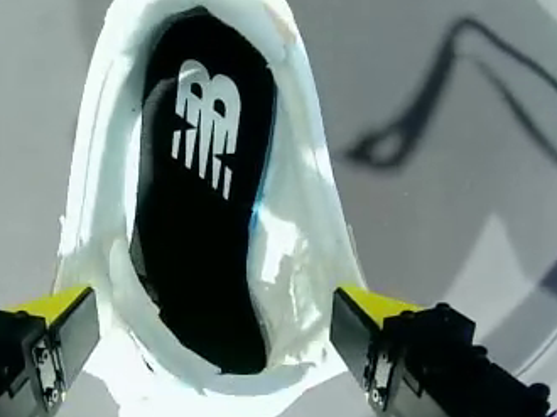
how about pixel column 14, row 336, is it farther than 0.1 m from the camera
nope

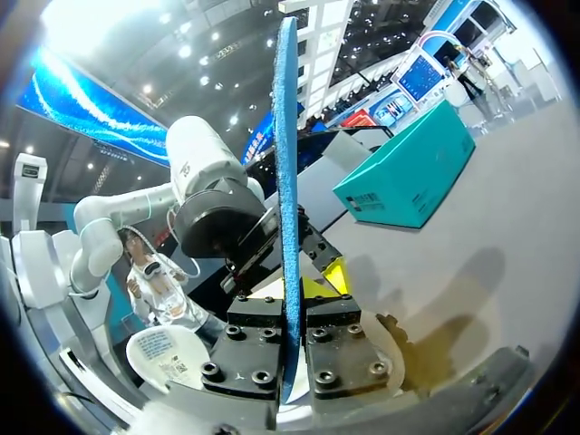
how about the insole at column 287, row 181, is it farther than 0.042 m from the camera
yep

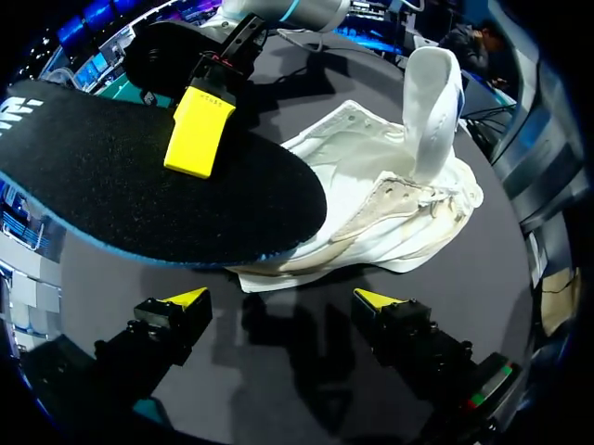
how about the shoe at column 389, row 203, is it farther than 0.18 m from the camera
nope

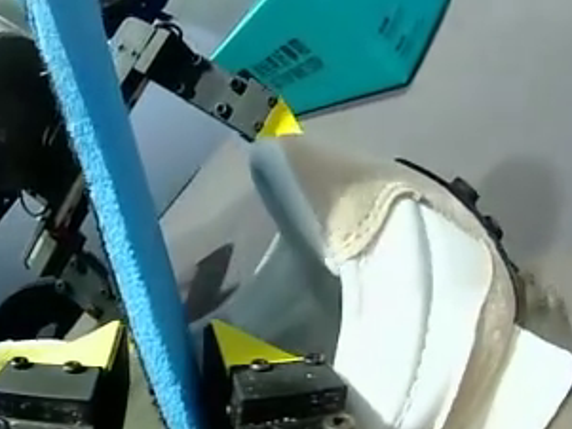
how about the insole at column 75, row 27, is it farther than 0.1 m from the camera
nope

